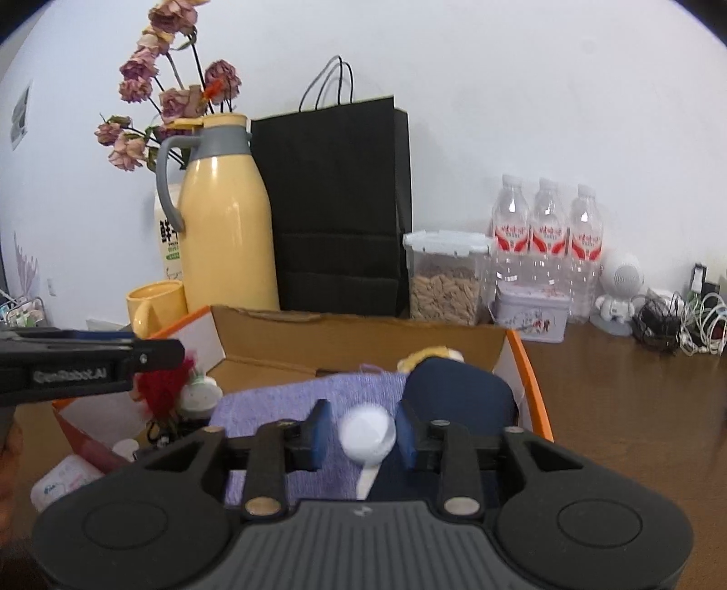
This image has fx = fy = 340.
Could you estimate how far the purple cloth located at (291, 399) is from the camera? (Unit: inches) 8
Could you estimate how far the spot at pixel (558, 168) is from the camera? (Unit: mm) 441
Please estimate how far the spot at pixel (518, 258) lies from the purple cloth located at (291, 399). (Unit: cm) 41
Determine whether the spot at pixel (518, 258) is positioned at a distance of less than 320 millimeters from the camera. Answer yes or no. No.
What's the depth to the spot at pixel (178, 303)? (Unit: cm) 43
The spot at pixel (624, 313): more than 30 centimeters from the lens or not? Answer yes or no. Yes.
